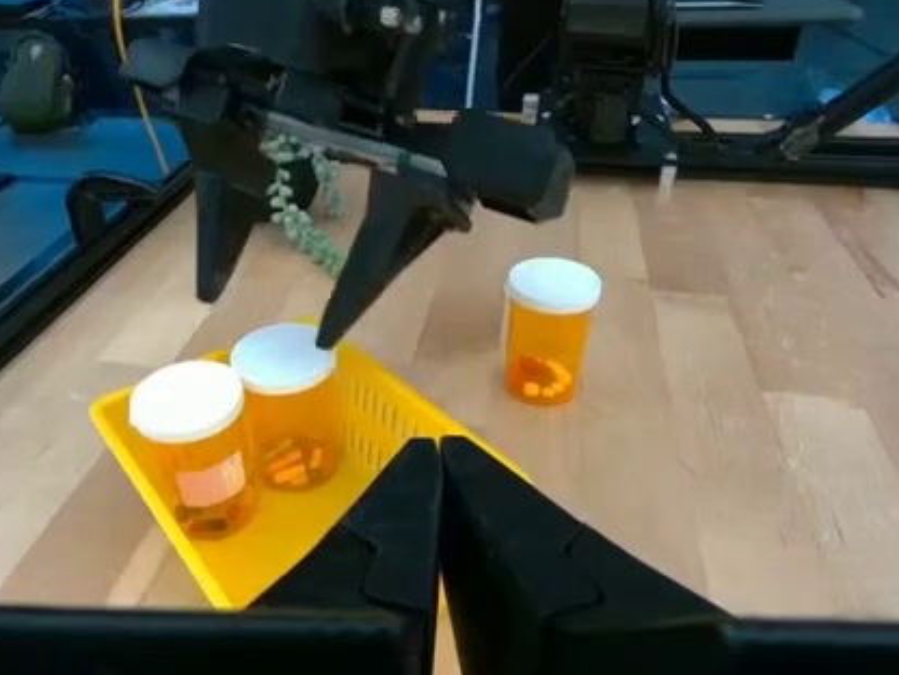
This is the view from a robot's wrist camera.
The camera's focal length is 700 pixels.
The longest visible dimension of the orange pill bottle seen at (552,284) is 7.6 centimeters.
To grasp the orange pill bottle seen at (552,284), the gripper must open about 4.1 centimeters.
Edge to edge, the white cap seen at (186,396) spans 4.6 centimeters.
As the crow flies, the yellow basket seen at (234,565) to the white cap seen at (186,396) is 7.4 centimeters.
